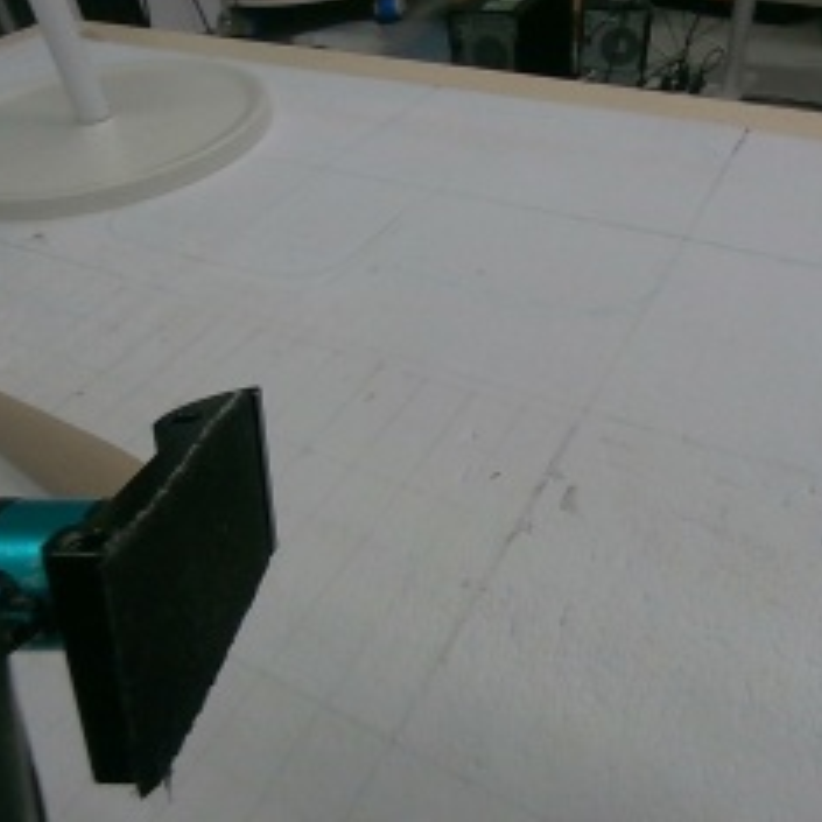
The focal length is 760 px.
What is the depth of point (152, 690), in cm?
7.0
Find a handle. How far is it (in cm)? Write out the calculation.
Pixel: (57, 452)
Edge pixels: (30, 475), (56, 421)
Size in pixels = √((56 - 30)² + (475 - 421)²) = 60 px
Real size ≈ 2.1 cm
Distance from the camera = focal length × real size / size in pixels = 760 × 2.1 / 60 = 26.6 cm
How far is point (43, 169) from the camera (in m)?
0.411
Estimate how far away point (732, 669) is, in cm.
19.0
